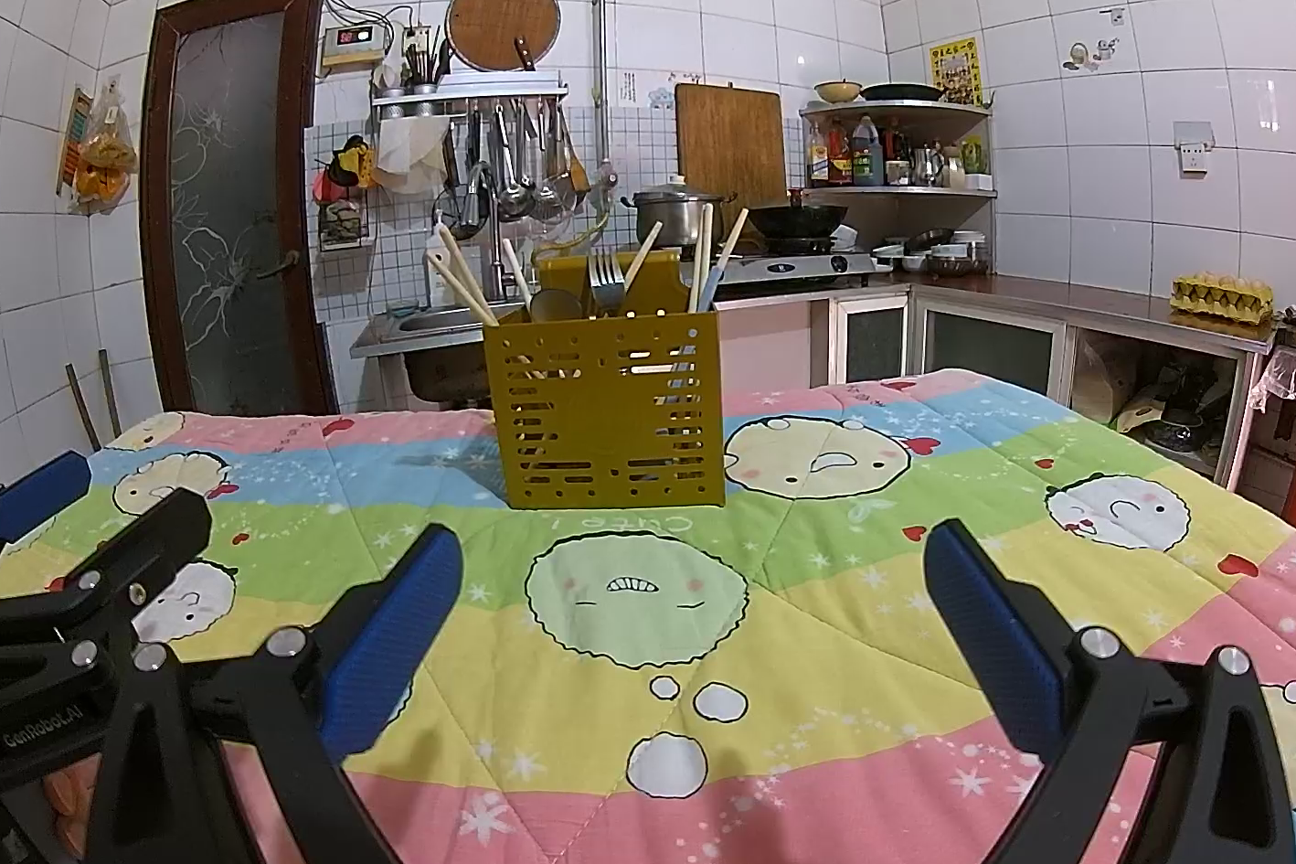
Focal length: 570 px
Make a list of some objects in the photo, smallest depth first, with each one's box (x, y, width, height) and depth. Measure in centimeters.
1. yellow utensil holder: [483, 253, 242, 256]; 35.7 cm
2. metal fork: [587, 249, 39, 66]; 40.4 cm
3. gas stove: [719, 251, 171, 46]; 143.6 cm
4. silver cooking pot: [621, 176, 112, 72]; 145.3 cm
5. metal ladle: [494, 103, 41, 118]; 151.2 cm
6. black wok: [748, 203, 99, 37]; 161.0 cm
7. rectangular wooden cutting board: [675, 83, 112, 148]; 188.1 cm

